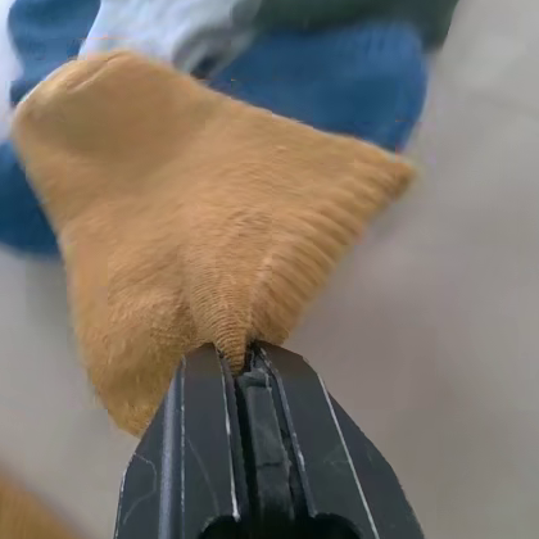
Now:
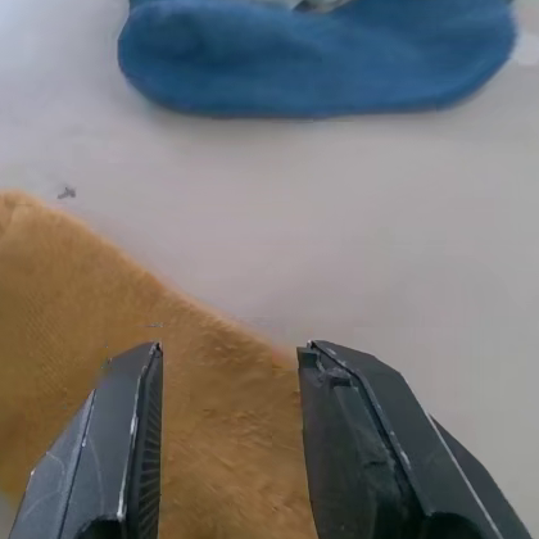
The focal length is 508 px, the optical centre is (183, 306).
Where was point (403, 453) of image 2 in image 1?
on the gripper
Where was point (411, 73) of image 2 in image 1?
hidden
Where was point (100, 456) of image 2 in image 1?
on the gripper
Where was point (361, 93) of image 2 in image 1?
hidden
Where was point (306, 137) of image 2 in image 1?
hidden
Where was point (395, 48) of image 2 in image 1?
[328, 116]
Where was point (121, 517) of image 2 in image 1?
on the gripper
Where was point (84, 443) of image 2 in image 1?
on the gripper
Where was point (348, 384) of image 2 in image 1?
on the gripper
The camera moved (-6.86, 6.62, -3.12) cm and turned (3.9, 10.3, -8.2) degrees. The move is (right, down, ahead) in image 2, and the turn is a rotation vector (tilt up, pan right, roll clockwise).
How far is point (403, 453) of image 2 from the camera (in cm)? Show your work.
Match in image 1: it moves with the camera, so can't triangulate
Depth by eye ~ 6.2 cm
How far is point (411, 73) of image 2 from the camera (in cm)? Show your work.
Match in image 1: hidden, so can't triangulate
Depth by eye ~ 22.3 cm
